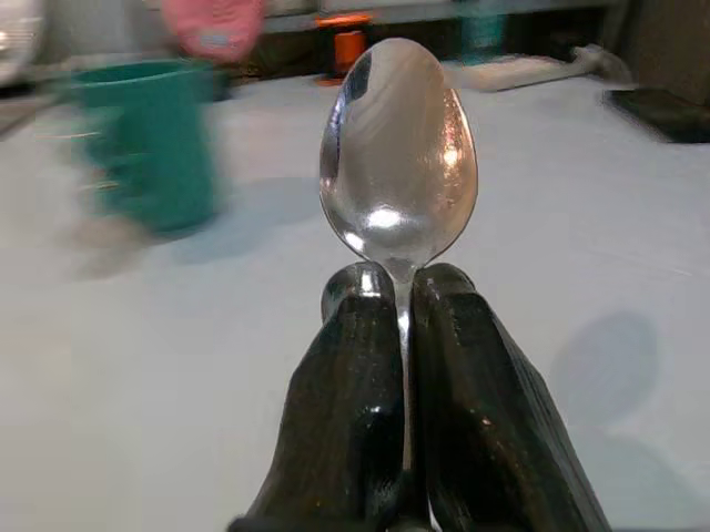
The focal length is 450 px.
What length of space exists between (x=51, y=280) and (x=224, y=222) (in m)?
0.106

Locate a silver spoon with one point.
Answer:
(399, 145)

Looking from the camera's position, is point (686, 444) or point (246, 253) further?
point (246, 253)

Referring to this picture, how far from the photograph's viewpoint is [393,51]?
11.7 cm

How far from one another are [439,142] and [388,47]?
0.029 m

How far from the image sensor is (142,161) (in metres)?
0.248

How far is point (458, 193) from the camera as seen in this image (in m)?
0.114

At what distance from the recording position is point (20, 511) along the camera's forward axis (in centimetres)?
14.5

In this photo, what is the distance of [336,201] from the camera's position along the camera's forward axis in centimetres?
12.0

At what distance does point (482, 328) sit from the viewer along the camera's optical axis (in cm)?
7.0

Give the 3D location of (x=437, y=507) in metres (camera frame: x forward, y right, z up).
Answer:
(0.066, 0.012, -0.036)

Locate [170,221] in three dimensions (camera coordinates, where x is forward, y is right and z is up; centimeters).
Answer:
(27.5, -11.4, 2.4)

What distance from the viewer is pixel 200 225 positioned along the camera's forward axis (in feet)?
1.001

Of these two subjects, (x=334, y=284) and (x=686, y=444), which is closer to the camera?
(x=334, y=284)

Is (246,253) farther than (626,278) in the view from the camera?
Yes

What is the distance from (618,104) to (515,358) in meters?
0.521

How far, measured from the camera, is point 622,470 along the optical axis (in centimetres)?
14.6

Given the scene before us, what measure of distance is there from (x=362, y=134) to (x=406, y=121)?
1.2 centimetres
